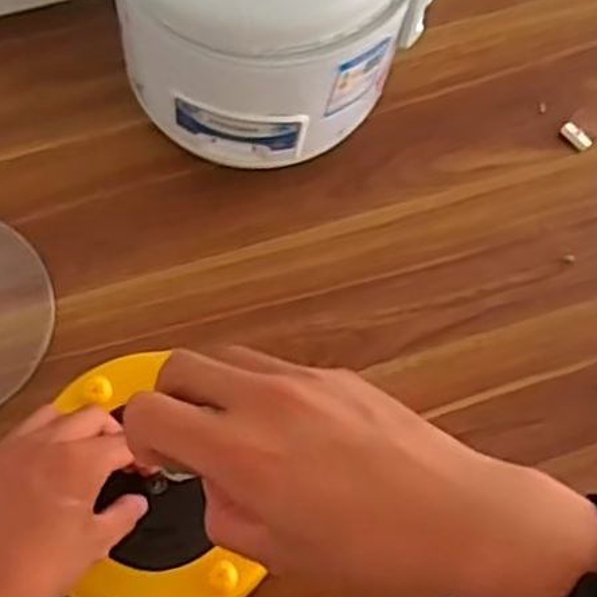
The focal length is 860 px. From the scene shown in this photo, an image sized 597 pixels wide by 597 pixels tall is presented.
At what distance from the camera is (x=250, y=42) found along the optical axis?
52.3 centimetres

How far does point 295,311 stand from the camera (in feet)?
2.162

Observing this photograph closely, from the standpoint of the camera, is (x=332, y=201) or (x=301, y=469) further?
(x=332, y=201)

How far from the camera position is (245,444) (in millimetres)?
313

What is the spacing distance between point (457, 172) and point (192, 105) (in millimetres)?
238

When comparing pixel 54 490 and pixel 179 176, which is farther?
pixel 179 176

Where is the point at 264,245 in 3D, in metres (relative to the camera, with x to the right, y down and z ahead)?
(-0.027, -0.042, 0.676)

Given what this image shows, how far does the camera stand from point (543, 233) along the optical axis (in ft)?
2.335

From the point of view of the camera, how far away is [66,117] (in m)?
0.690

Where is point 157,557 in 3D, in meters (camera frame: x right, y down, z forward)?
(-0.080, 0.146, 0.487)

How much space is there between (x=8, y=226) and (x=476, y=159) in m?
0.379

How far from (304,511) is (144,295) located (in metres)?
0.379

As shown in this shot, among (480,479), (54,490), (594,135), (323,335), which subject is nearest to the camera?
(480,479)

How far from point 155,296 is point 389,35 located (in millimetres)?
258

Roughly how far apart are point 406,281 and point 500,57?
0.225 meters

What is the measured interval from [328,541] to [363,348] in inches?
13.47

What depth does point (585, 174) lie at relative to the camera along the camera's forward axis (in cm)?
73.0

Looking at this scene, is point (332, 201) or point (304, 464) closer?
point (304, 464)

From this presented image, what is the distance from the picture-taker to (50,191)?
2.198 ft

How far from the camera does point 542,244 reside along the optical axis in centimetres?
70.8

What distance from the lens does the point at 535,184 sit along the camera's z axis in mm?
721

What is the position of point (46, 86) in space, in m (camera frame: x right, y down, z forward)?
(-0.208, -0.175, 0.699)

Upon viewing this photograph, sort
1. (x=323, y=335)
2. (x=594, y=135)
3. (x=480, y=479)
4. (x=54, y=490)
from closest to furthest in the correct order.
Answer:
(x=480, y=479)
(x=54, y=490)
(x=323, y=335)
(x=594, y=135)
